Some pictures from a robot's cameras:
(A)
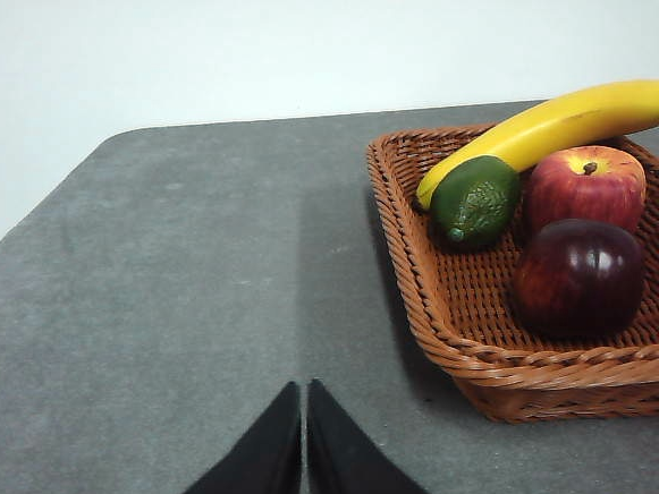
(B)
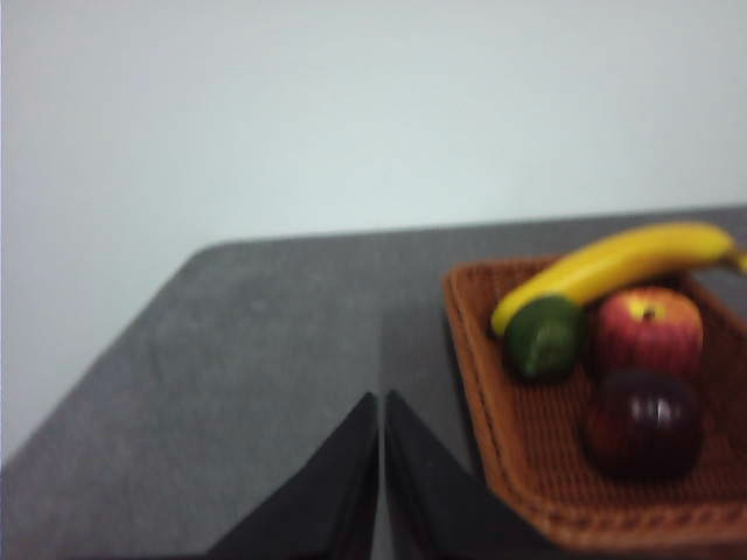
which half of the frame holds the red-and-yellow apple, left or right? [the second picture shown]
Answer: Right.
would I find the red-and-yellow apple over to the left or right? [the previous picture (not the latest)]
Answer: Right.
